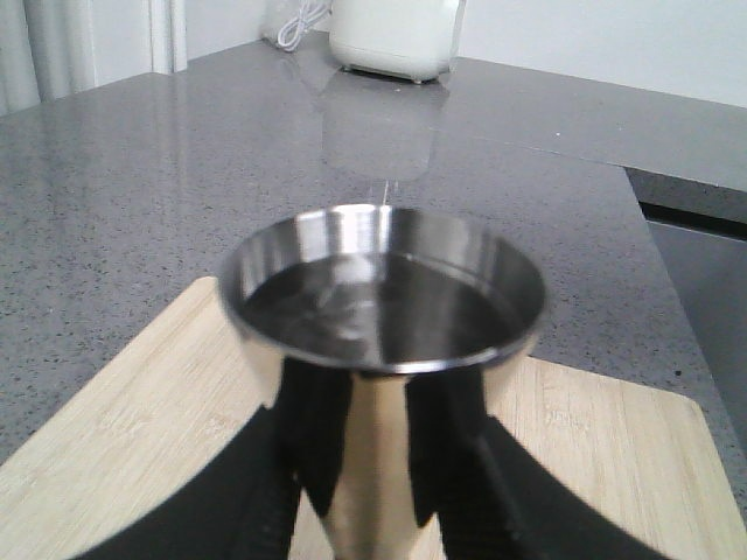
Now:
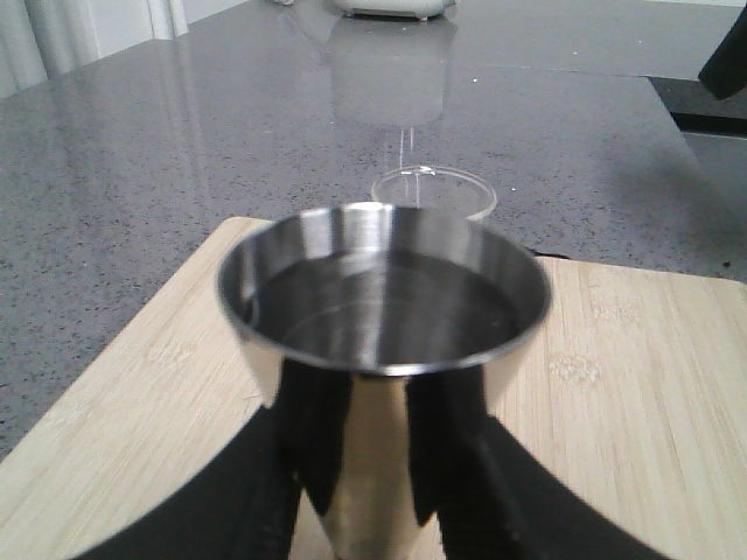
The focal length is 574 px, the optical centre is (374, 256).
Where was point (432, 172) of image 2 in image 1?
hidden
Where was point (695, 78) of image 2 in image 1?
[667, 173]
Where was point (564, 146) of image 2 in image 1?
[537, 230]
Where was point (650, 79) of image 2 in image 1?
[626, 170]
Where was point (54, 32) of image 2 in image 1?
[53, 57]
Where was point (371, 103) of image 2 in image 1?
[358, 164]
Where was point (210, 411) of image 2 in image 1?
[156, 491]
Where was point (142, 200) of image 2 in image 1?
[118, 244]
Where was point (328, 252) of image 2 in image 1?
moved
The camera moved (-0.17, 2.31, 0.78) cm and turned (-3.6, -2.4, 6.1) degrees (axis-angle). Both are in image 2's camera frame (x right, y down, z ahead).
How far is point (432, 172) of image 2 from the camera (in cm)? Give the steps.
Match in image 1: hidden, so can't triangulate
Estimated depth ≈ 43.4 cm
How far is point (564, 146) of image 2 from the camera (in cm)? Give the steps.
Match in image 1: (537, 230)
Lens distortion: small
Without the rotation = (537, 230) rotated by (3.6, 2.4, -6.1) degrees = (559, 174)
Shift in y = 174 − 146 = 28 px
Pixels from centre = 174 − 256 = -82 px
Depth = (focal length × move down − pixels from centre × move ahead) ÷ shift = (574 × 2.31 − (-82) × 0.78) ÷ 28 = (1325.94 − (-63.96)) ÷ 28 = 1389.9 ÷ 28 = 49.6 cm
